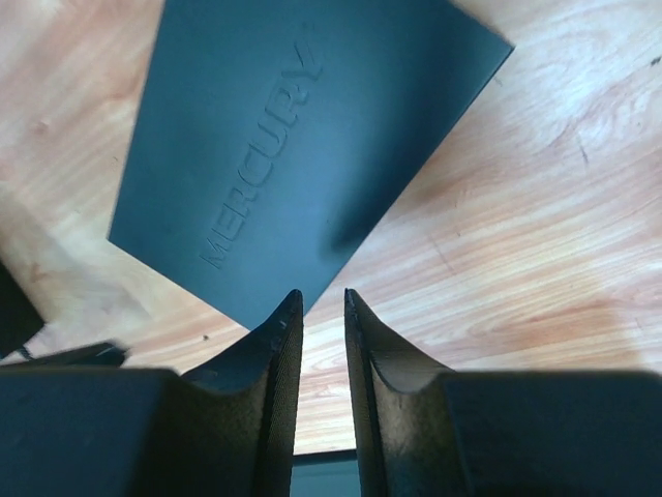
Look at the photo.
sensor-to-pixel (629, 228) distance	148 millimeters.
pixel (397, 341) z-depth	96 millimeters.
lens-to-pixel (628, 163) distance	137 millimeters.
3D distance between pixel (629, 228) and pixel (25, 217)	308 millimeters.
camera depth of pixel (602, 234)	152 millimeters.
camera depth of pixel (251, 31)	124 millimeters.
